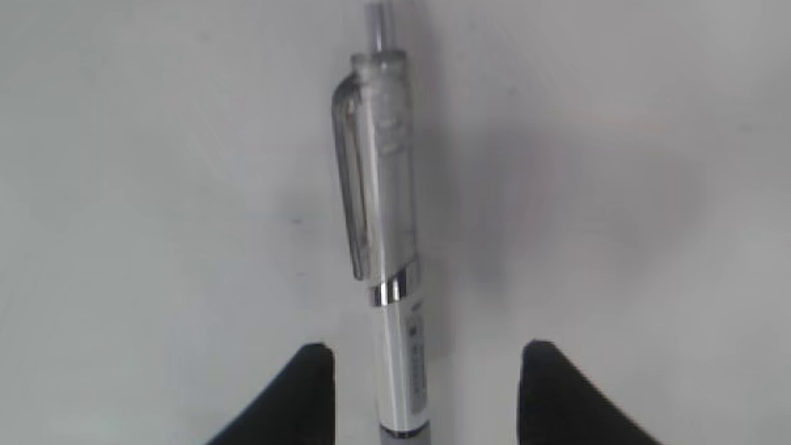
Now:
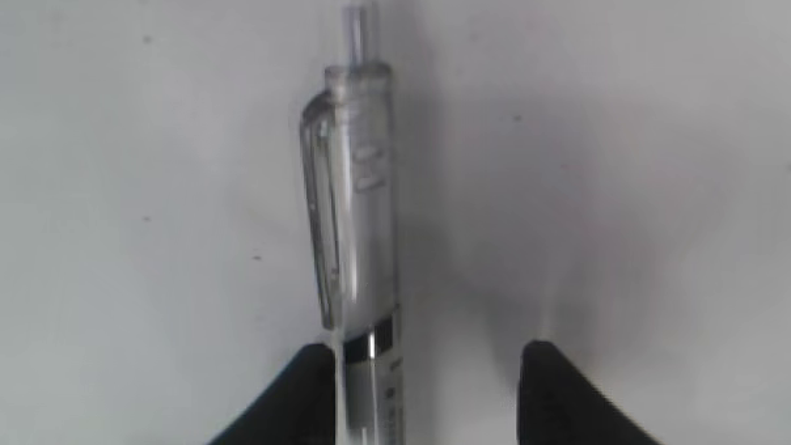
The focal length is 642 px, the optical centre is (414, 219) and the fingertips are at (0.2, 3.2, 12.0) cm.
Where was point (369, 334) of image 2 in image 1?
[394, 280]
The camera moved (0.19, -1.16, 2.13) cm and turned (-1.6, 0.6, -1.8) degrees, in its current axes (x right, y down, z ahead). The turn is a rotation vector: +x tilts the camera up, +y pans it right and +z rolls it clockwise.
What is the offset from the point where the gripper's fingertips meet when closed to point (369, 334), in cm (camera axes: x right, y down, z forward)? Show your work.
Same point in image 1: (394, 280)
Lens distortion: small
Without the rotation = (394, 280) rotated by (1.6, -0.6, 1.8) degrees = (386, 261)
Parallax in y = 261 - 334 = -73 px
Pixels from centre = 261 - 219 = 42 px
Depth = (focal length * move down - pixels from centre * move ahead) / parallax = (642 * (-1.16) - 42 * 2.13) / (-73) = (-744.72 - 89.46) / (-73) = -834.18 / (-73) = 11.4 cm
Right of the camera = (x - centre x) * depth / focal length = (369 - 414) * 11.4 / 642 = -0.8 cm
Down from the camera = (y - centre y) * depth / focal length = (334 - 219) * 11.4 / 642 = 2.0 cm
Offset = (right, down, depth) - fingertips = (-0.8, 2.0, 11.4) - (0.2, 3.2, 12.0) = (-1.0, -1.2, -0.6) cm
Between the fingers? maybe
